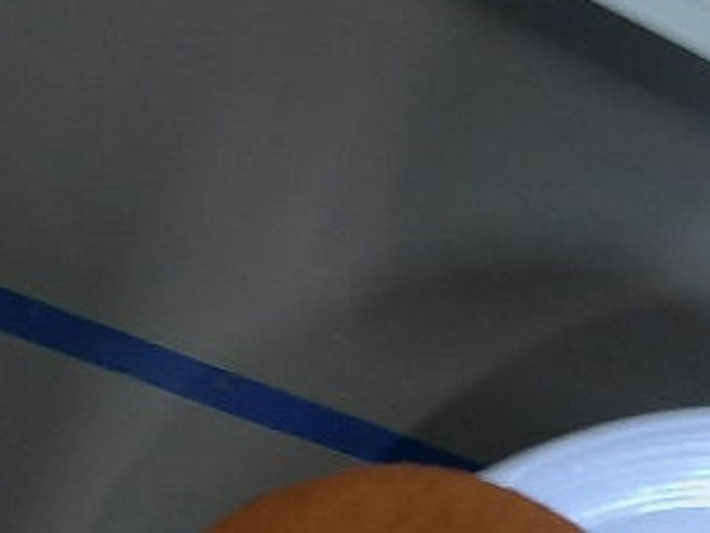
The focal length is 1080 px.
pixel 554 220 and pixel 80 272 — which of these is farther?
pixel 554 220

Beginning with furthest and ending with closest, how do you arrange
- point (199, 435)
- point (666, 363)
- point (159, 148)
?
point (666, 363) > point (199, 435) > point (159, 148)

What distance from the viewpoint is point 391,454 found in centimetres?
27.5

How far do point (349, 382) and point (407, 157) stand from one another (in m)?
0.057

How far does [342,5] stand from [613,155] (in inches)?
3.00

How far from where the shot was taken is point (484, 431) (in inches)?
10.96

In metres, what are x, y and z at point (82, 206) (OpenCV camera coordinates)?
(-0.060, -0.013, 0.235)

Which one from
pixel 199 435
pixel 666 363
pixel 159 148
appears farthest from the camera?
pixel 666 363

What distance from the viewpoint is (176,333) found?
251 mm

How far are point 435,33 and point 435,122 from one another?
0.020 metres

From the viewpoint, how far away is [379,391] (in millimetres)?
268

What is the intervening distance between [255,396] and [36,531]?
62mm

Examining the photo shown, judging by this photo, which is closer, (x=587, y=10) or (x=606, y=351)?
(x=587, y=10)

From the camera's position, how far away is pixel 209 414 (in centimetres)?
26.0

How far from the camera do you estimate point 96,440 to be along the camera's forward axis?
255mm

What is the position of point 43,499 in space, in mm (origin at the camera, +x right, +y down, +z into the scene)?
(-74, 55, 257)

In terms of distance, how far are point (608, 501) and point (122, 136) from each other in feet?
0.478

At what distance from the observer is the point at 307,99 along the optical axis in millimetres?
239

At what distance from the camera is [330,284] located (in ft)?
0.837

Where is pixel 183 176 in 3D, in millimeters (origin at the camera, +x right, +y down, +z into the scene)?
(-38, -20, 239)

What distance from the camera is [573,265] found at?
10.57 inches

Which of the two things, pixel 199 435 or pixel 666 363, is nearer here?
pixel 199 435

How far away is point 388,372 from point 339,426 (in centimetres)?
1.8
